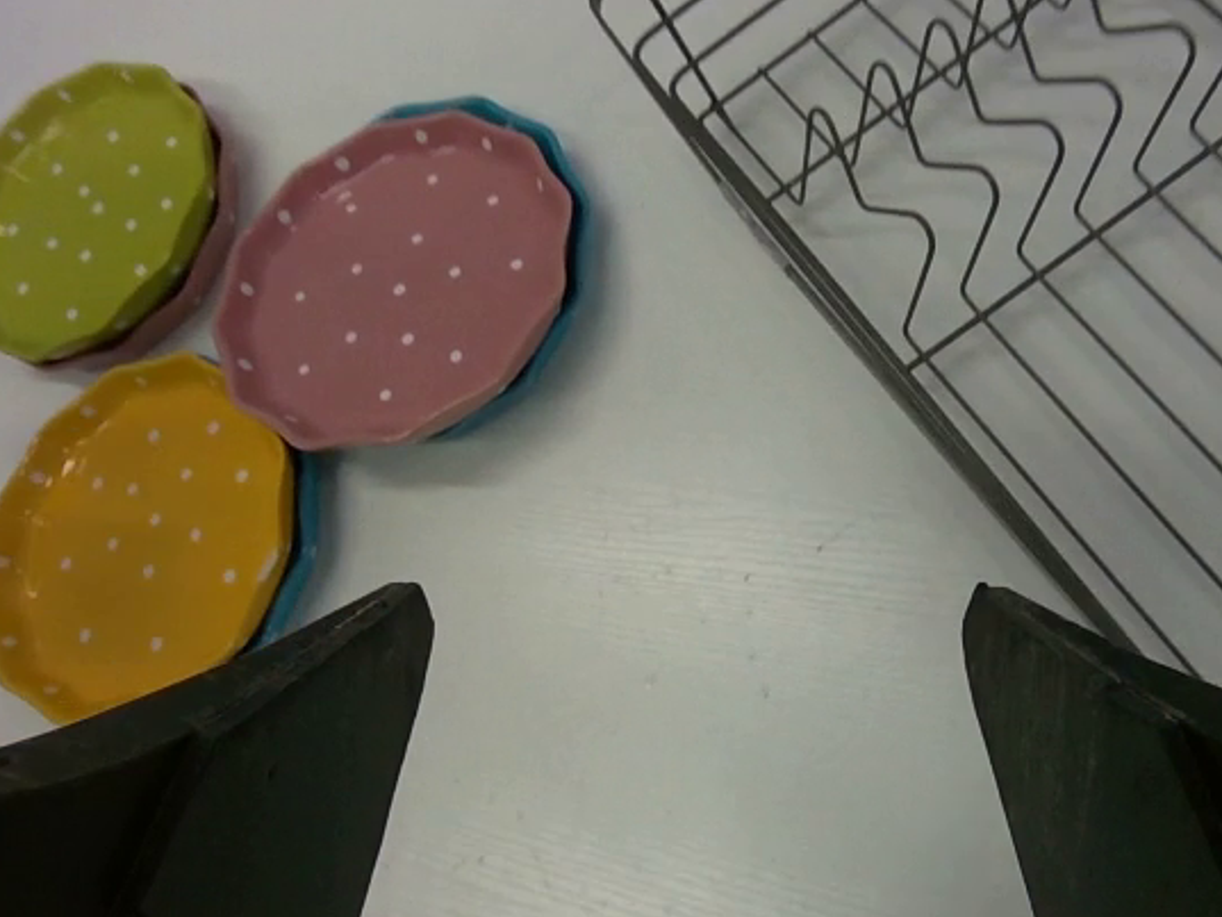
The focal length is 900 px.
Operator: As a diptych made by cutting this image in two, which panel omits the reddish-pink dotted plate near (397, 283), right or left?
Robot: right
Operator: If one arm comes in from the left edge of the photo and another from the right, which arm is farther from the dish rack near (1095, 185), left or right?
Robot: left
